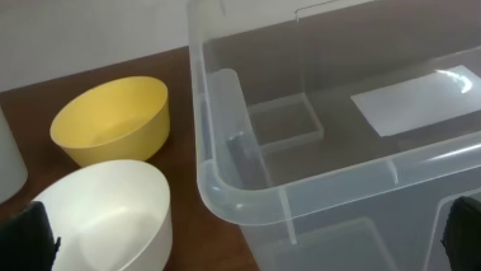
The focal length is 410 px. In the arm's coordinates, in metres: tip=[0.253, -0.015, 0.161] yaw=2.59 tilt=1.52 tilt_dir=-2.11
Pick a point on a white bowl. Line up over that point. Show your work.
White bowl: pixel (107, 204)
Where the gripper would land: below the image
Gap right in the image ≈ -0.154 m
Gap up in the image ≈ 0.178 m
Image right, in the arm's axes = (cos(yaw), sin(yaw)) = (cos(2.59), sin(2.59)) = (-0.852, 0.524)
Image up, in the arm's axes = (-sin(yaw), cos(yaw)) = (-0.524, -0.852)
Move = gap right × image right + gap up × image up = -0.154 × (-0.852, 0.524) + 0.178 × (-0.524, -0.852) = (0.038, -0.232) m
New position = tip + move = (0.253, -0.015) + (0.038, -0.232) = (0.291, -0.247) m
Length of the move = √(0.038² + (-0.232)²) = 0.235 m
Lined up already (within 0.02 m)? 0.235 ≥ 0.02, so no
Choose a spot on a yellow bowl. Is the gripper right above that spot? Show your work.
Yellow bowl: pixel (109, 126)
Where the gripper would land: below the image
Gap right in the image ≈ -0.190 m
Gap up in the image ≈ 0.294 m
Image right, in the arm's axes = (cos(yaw), sin(yaw)) = (cos(2.59), sin(2.59)) = (-0.852, 0.524)
Image up, in the arm's axes = (-sin(yaw), cos(yaw)) = (-0.524, -0.852)
Move = gap right × image right + gap up × image up = -0.190 × (-0.852, 0.524) + 0.294 × (-0.524, -0.852) = (0.008, -0.350) m
New position = tip + move = (0.253, -0.015) + (0.008, -0.350) = (0.261, -0.365) m
Length of the move = √(0.008² + (-0.350)²) = 0.350 m
Lined up (within 0.02 m)? 0.350 ≥ 0.02, so no
